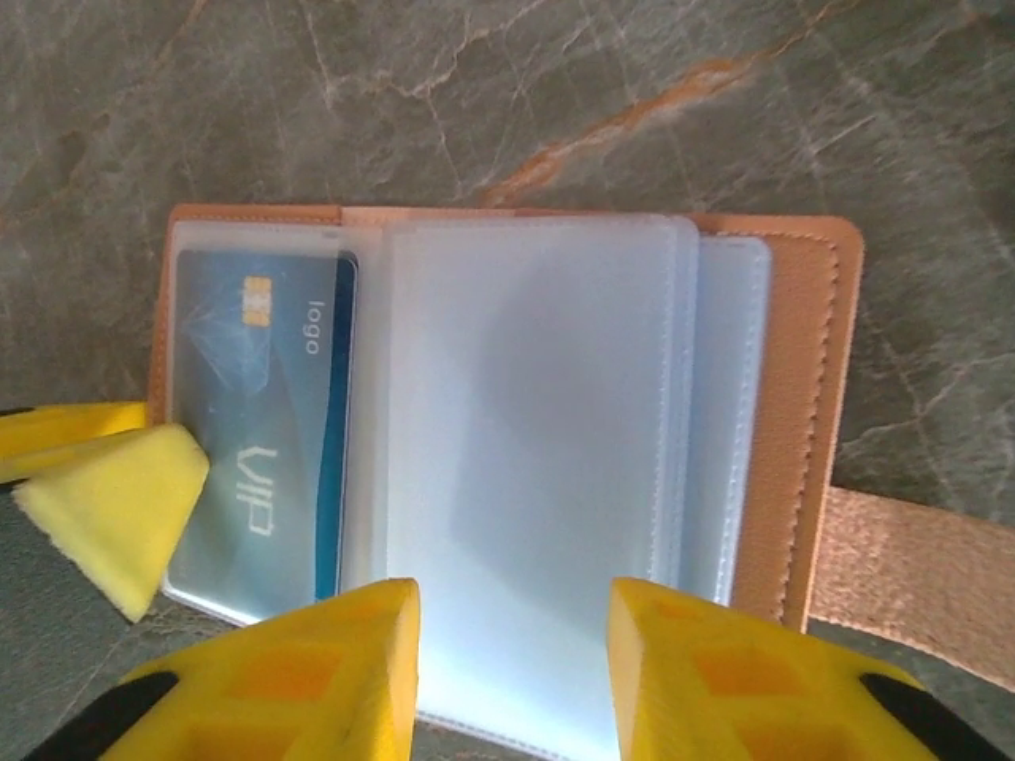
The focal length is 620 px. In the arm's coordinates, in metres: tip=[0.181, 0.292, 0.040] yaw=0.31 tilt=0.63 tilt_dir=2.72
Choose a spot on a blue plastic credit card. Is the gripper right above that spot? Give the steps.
Blue plastic credit card: pixel (262, 321)
Where the gripper would land: (561, 573)
Error right in the picture: about -0.071 m
Error up in the picture: about 0.045 m
Picture right, in the arm's axes = (cos(yaw), sin(yaw)) = (cos(0.31), sin(0.31)) = (0.952, 0.305)
Picture up, in the arm's axes = (-sin(yaw), cos(yaw)) = (-0.305, 0.952)
Move = error right * picture right + error up * picture up = -0.071 * (0.952, 0.305) + 0.045 * (-0.305, 0.952) = (-0.081, 0.021) m
Goal = tip + move = (0.181, 0.292) + (-0.081, 0.021) = (0.100, 0.313) m
Distance to move = sqrt((-0.081)^2 + 0.021^2) = 0.084 m
Lined up (within 0.02 m)? 0.084 >= 0.02, so no
